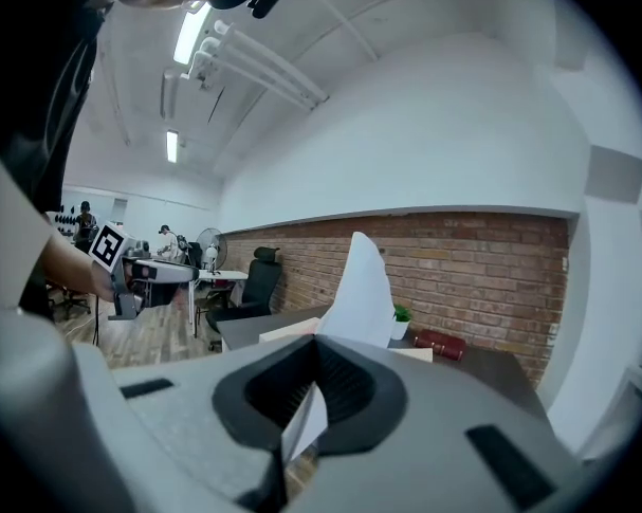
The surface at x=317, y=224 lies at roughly 1.42 meters from the camera.
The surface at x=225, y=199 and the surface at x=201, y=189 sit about 0.96 meters from each other.
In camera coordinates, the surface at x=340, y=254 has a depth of 1.23 meters.
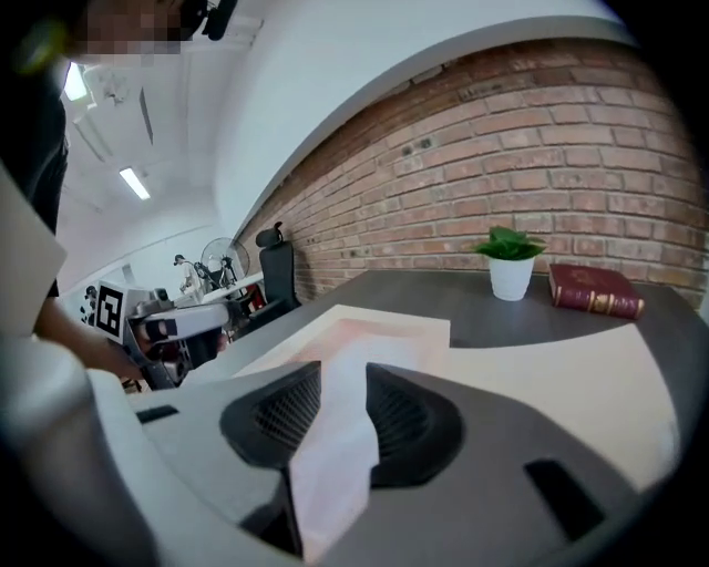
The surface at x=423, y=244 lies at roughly 0.59 meters from the camera.
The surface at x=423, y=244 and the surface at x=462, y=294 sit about 0.27 meters from each other.
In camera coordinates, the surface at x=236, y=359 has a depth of 0.37 meters.
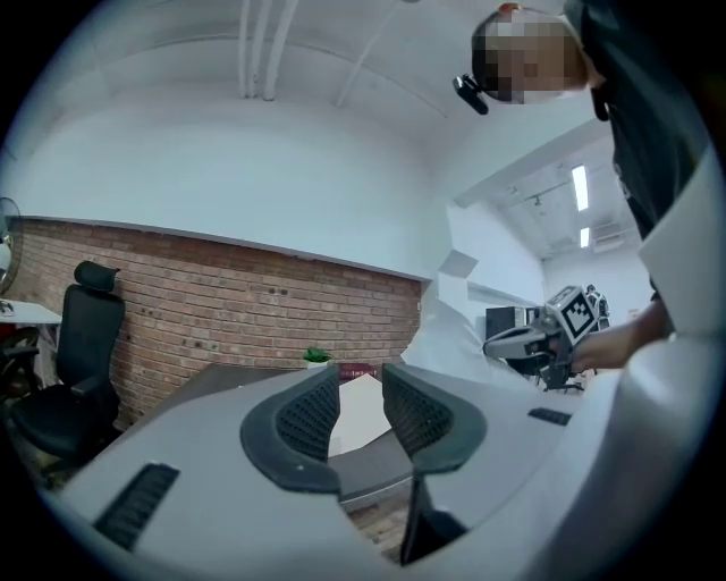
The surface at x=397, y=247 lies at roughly 1.23 meters from the camera.
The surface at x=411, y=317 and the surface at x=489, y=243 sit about 1.71 meters from each other.
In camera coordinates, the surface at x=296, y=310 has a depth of 0.99 meters.
